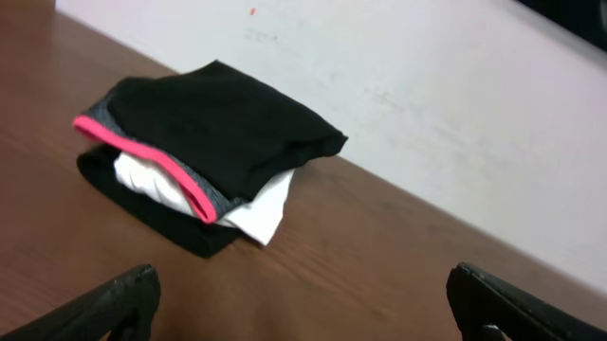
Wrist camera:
<question>left or right for the black fabric seen at (203, 238)</question>
<answer>Left</answer>
<question>how far ahead along the gripper direction is the black fabric seen at (203, 238)
A rough figure will do.</question>
<answer>Approximately 16 centimetres</answer>
